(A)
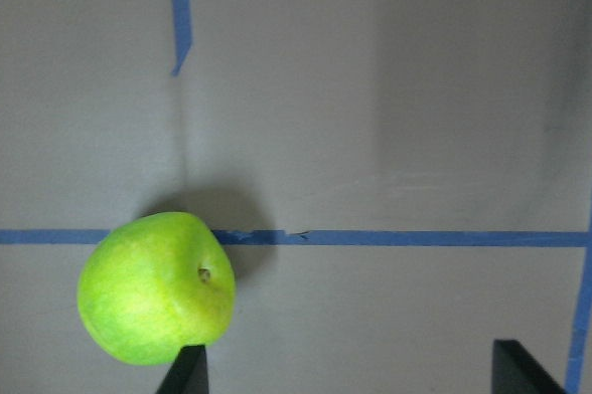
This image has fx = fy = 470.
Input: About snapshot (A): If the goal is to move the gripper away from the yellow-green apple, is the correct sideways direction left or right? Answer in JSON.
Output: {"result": "right"}
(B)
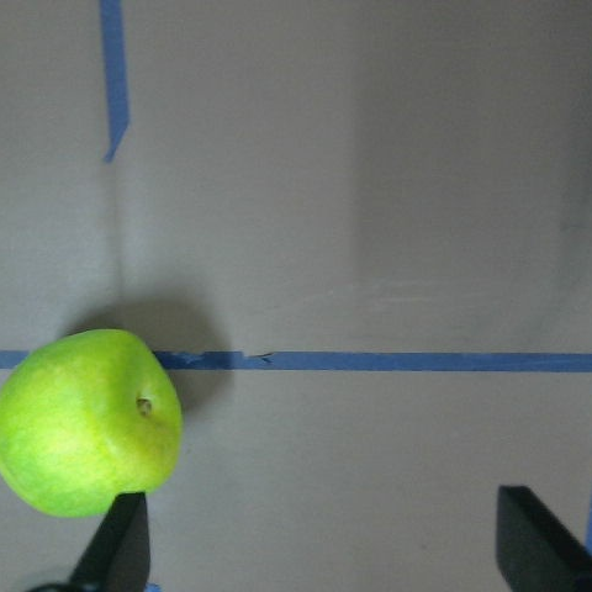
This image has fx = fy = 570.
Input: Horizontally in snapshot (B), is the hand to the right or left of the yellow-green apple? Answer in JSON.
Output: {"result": "right"}
